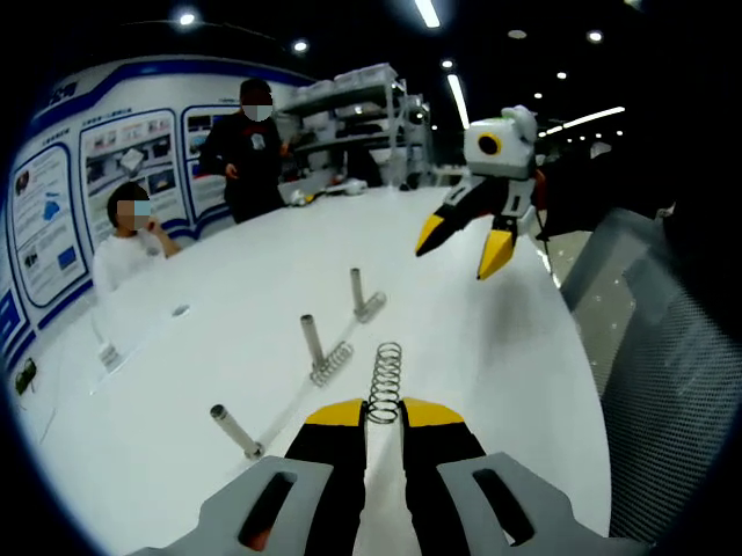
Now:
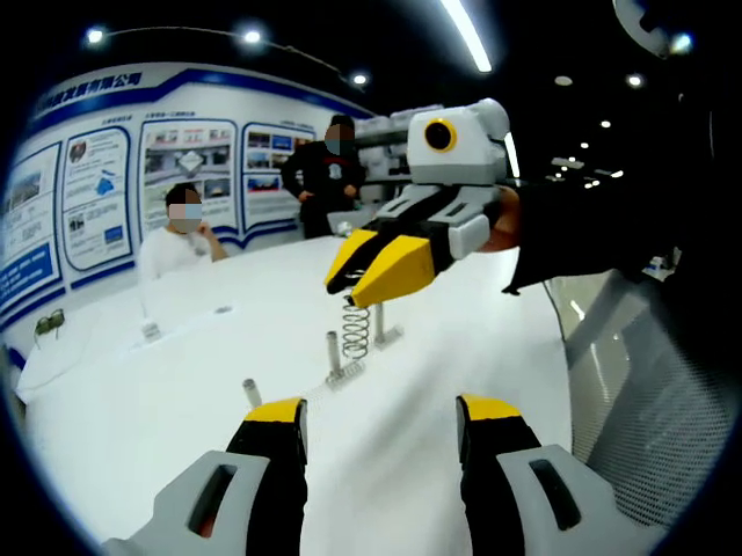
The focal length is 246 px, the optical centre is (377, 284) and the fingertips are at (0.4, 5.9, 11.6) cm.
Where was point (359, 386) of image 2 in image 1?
[351, 376]
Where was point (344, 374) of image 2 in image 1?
[330, 364]
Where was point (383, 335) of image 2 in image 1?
[363, 306]
